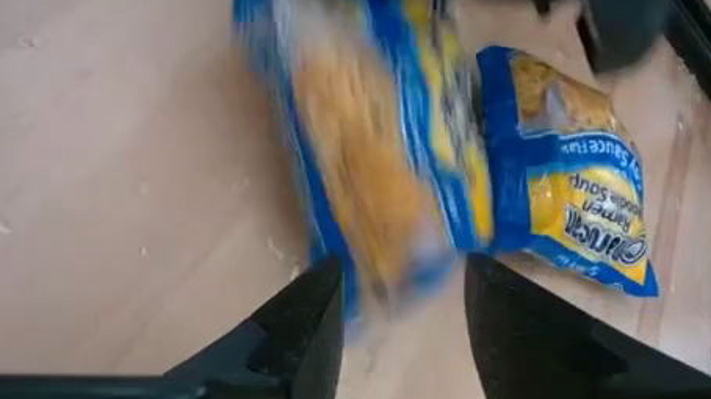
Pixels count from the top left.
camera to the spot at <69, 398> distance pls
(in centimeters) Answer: 3.6 cm.
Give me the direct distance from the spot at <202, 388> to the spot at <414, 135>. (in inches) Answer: 6.3 in.
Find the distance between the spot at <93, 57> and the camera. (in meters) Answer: 0.175 m.
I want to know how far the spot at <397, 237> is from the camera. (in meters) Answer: 0.182 m.
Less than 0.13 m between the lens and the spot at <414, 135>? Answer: Nope.
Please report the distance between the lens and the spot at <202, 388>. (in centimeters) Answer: 3.6 cm.
